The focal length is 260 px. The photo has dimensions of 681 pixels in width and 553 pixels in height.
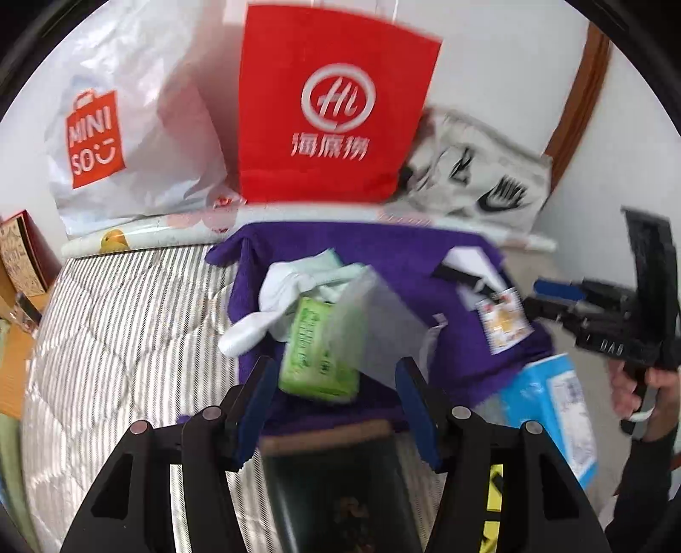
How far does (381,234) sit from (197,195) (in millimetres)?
224

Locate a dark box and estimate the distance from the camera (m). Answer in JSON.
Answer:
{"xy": [332, 489], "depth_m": 0.110}

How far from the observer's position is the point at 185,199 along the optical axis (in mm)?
247

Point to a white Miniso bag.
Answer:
[128,136]

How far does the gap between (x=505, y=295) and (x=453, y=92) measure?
0.375m

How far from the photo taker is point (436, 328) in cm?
25.6

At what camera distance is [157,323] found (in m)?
0.207

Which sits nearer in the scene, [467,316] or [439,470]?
[439,470]

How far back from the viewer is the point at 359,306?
0.207 metres

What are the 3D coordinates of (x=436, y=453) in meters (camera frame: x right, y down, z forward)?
(0.030, 0.047, 0.063)

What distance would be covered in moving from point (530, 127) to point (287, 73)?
575mm

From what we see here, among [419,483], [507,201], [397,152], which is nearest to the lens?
[419,483]

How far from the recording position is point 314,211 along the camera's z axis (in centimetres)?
28.5

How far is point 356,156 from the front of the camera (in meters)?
0.305

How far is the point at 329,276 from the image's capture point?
0.709 ft

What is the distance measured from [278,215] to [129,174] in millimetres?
175

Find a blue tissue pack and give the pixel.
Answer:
(553,409)

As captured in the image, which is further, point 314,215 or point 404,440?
point 314,215

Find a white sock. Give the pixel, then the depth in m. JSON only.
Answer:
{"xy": [273, 306], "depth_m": 0.182}

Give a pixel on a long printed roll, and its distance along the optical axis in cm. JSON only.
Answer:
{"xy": [149, 230], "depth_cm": 23.2}

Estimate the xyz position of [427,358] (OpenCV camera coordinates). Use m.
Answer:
(0.086, 0.059, 0.230)

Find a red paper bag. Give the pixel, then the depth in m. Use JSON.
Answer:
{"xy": [336, 106], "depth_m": 0.244}

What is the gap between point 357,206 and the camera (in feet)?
1.018
